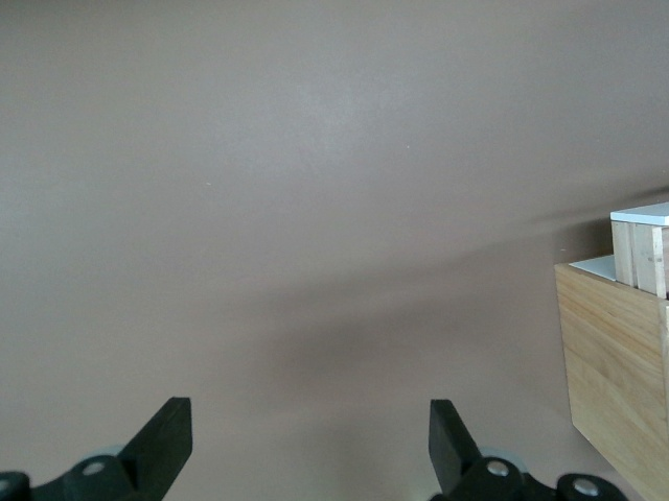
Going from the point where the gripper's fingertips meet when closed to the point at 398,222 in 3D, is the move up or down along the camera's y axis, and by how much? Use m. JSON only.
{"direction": "up", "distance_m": 0.107}

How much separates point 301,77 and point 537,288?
0.443 meters

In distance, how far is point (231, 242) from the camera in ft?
1.885

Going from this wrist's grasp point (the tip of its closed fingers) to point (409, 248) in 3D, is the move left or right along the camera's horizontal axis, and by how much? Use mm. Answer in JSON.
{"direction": "right", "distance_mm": 111}

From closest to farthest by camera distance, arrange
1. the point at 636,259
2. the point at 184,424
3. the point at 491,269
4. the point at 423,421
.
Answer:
the point at 184,424, the point at 636,259, the point at 491,269, the point at 423,421

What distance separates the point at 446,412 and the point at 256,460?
0.597m

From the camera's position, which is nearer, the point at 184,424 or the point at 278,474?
the point at 184,424

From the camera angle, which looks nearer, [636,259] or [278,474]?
[636,259]

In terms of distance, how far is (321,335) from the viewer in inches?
23.61

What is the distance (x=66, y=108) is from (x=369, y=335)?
0.523m

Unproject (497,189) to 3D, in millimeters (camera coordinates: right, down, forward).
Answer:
(220, -91, 557)

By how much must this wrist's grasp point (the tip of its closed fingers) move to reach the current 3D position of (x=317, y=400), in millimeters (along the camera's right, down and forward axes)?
(-21, 160, 454)

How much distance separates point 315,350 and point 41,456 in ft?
1.558

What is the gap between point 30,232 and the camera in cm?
57.4

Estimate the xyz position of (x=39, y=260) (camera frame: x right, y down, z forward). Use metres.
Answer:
(-0.433, 0.008, 0.582)

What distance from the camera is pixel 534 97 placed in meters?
0.534

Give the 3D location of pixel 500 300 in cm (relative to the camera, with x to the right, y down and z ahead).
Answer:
(23.6, 6.6, 58.8)

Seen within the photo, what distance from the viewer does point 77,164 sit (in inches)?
21.83

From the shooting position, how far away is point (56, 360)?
0.611 m

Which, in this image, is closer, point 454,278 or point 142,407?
point 454,278

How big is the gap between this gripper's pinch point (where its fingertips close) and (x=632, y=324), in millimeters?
420

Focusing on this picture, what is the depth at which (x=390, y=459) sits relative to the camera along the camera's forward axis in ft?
2.091

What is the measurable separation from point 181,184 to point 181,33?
194 millimetres

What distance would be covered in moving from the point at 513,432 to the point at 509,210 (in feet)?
1.140

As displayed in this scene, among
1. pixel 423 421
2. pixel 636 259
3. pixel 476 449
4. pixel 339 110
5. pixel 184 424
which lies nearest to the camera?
pixel 476 449

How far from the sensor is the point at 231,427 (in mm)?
628

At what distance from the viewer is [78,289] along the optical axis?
0.590 m
